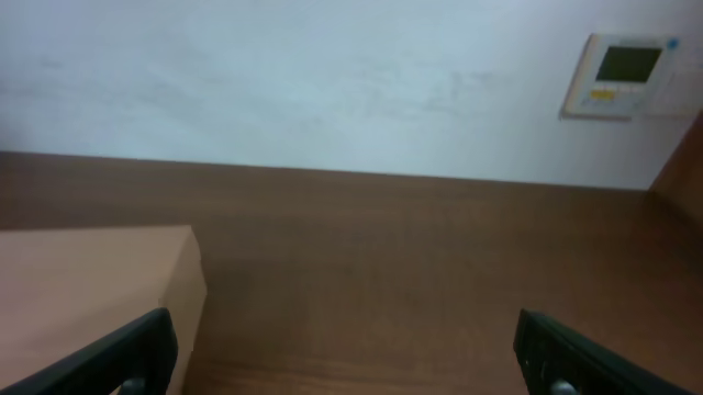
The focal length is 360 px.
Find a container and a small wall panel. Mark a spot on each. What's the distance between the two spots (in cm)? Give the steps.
Container: pixel (89, 288), depth ≈ 28.0 cm
Small wall panel: pixel (621, 71), depth ≈ 55.5 cm
Difference in the image plane ≈ 68.9 cm
Depth difference = 55.5 − 28.0 = 27.5 cm
Distance = √(difference in the image plane² + depth difference²) = √(68.9² + 27.5²) = 74.2 cm
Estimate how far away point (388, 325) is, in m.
0.385
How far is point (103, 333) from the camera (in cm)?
24.6
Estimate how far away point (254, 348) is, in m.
0.353
